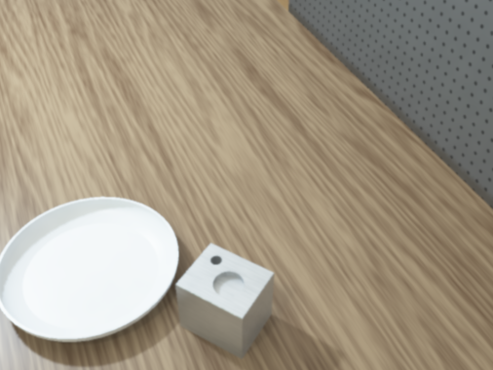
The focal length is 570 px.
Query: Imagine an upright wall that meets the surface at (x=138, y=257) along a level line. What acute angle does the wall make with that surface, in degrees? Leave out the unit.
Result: 90
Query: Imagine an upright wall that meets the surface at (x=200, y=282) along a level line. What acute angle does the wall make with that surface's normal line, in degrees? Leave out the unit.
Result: 0
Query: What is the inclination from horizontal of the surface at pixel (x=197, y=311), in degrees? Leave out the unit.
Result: 90
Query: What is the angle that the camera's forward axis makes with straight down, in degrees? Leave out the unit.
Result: 46
